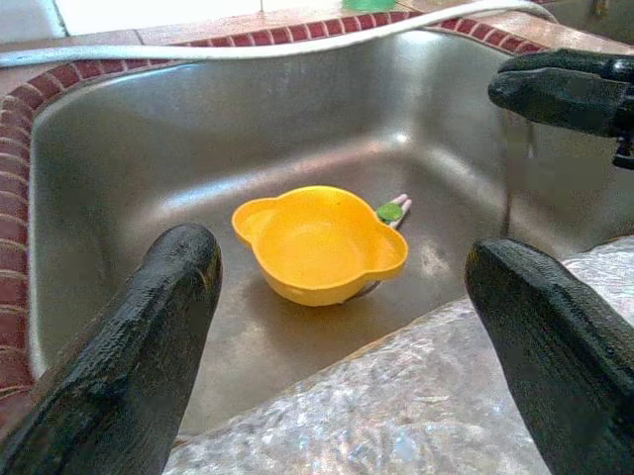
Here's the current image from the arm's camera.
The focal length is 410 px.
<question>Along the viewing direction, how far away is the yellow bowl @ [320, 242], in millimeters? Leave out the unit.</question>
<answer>342</answer>
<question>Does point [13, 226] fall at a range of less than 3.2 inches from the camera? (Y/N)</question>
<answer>N</answer>
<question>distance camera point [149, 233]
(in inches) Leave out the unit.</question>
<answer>14.5</answer>
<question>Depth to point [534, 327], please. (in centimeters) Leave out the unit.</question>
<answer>7.5</answer>
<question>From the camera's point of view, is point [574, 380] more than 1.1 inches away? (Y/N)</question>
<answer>Y</answer>
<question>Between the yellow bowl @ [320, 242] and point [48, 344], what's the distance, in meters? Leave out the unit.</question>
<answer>0.219</answer>
